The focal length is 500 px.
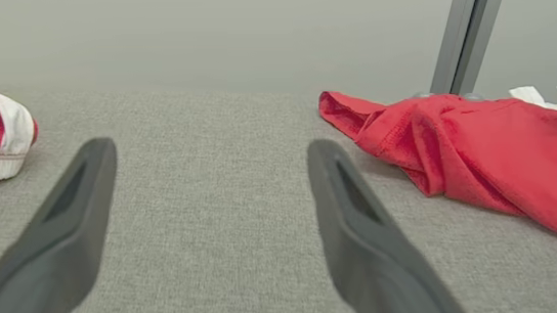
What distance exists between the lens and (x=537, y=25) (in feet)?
2.30

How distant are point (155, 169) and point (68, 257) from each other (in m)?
0.25

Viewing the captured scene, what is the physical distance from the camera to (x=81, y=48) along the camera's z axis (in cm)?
71.2

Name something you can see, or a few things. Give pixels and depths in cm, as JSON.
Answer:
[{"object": "garment", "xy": [524, 166], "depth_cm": 31.3}]

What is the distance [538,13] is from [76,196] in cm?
74.6

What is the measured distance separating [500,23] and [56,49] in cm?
63.3

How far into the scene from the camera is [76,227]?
7.6 centimetres

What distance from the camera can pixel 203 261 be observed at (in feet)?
0.83

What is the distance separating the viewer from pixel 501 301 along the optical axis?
0.816 ft

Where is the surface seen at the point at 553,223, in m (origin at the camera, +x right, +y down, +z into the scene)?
(0.148, 0.036, 0.289)

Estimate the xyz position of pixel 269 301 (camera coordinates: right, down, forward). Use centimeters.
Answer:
(-0.5, 6.7, 23.7)

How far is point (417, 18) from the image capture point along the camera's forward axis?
0.69 metres

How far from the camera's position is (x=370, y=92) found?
748mm

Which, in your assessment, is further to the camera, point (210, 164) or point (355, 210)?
point (210, 164)

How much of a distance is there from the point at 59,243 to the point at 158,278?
0.18 meters

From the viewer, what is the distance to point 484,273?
262 millimetres

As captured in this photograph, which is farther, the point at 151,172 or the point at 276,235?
the point at 151,172

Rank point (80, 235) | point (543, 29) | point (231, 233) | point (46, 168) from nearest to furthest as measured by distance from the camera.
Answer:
point (80, 235)
point (231, 233)
point (46, 168)
point (543, 29)
